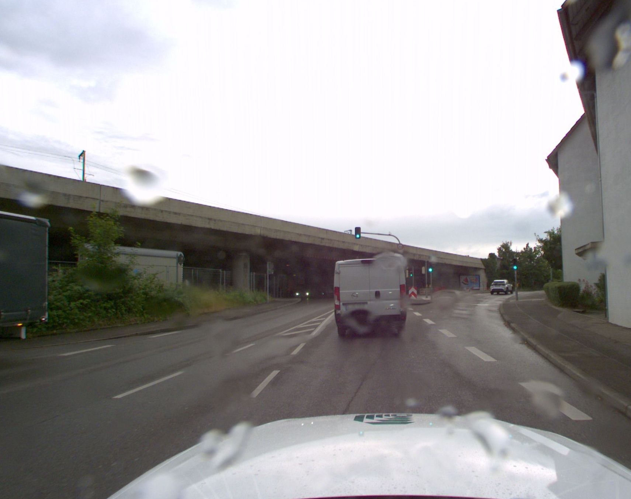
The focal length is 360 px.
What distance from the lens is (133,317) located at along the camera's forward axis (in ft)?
50.5

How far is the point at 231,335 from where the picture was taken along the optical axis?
11839mm

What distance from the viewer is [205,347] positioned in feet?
31.6

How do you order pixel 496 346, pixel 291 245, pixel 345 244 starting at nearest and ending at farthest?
1. pixel 496 346
2. pixel 291 245
3. pixel 345 244

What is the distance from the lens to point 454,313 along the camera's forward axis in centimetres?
1596

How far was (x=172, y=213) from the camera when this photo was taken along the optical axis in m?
28.2

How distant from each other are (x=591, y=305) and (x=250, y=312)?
1719 centimetres

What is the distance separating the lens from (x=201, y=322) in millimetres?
15740

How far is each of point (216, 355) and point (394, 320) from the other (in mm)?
4447

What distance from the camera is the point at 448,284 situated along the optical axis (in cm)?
6396

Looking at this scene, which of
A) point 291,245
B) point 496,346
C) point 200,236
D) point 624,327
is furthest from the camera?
point 291,245

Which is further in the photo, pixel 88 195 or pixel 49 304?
pixel 88 195

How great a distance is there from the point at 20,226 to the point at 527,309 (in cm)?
1713

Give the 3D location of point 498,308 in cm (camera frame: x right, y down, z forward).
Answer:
(988, 311, 1764)

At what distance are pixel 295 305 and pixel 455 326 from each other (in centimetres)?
1627

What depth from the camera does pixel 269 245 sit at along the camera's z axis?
3619 cm

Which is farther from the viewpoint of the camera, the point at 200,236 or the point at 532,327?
the point at 200,236

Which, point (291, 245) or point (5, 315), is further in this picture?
point (291, 245)

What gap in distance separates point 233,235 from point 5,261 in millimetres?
23749

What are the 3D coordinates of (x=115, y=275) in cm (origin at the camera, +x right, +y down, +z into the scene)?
(-745, 107, 1533)

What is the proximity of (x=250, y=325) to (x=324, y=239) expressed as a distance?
77.3ft

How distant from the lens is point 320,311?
63.9 ft

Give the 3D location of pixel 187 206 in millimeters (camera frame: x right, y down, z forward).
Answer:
(-9065, -3033, 28948)
